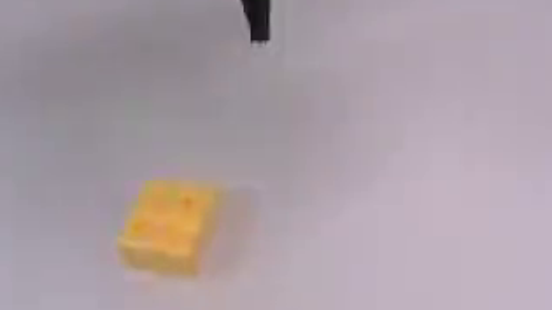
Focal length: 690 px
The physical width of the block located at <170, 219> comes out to 3.5 cm.
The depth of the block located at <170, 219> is 30.1 cm.
